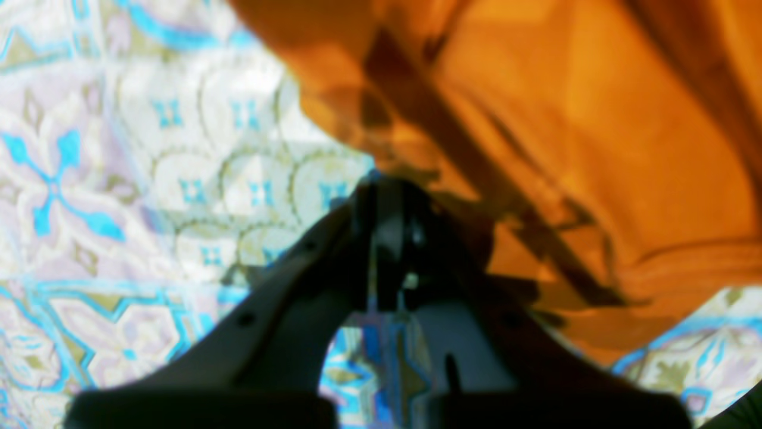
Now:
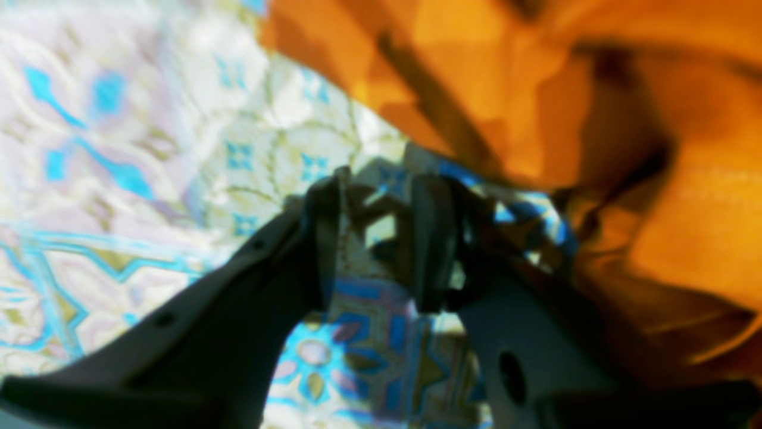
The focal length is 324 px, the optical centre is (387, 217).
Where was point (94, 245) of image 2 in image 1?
[86, 290]
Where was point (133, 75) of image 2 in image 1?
[86, 129]
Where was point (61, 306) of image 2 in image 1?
[71, 348]
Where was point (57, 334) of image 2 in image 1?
[73, 374]
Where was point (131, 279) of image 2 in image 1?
[123, 317]
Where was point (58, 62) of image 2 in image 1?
[27, 127]
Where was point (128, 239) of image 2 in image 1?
[113, 281]
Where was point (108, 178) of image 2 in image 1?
[85, 227]
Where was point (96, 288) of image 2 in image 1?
[96, 329]
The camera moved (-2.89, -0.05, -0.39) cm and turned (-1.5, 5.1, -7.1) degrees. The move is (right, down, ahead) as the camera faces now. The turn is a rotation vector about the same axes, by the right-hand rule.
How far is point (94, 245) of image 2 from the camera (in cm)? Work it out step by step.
Same point in image 1: (86, 290)
Lens distortion: small
Corrected for the turn = (86, 290) rotated by (1.5, -5.1, 7.1) degrees = (22, 245)
Disparity in x = 22 - 94 = -72 px
Pixels from centre = 22 - 387 = -365 px
Depth = (focal length * move right - pixels from centre * move ahead) / disparity = (324 * (-2.89) - (-365) * (-0.39)) / (-72) = (-936.36 - 142.35) / (-72) = -1078.71 / (-72) = 15.0 cm
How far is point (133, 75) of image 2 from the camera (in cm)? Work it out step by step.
Same point in image 1: (86, 129)
Lens distortion: small
Corrected for the turn = (86, 129) rotated by (1.5, -5.1, 7.1) degrees = (40, 69)
Disparity in x = 40 - 133 = -93 px
Pixels from centre = 40 - 387 = -347 px
Depth = (focal length * move right - pixels from centre * move ahead) / disparity = (324 * (-2.89) - (-347) * (-0.39)) / (-93) = (-936.36 - 135.33) / (-93) = -1071.69 / (-93) = 11.5 cm
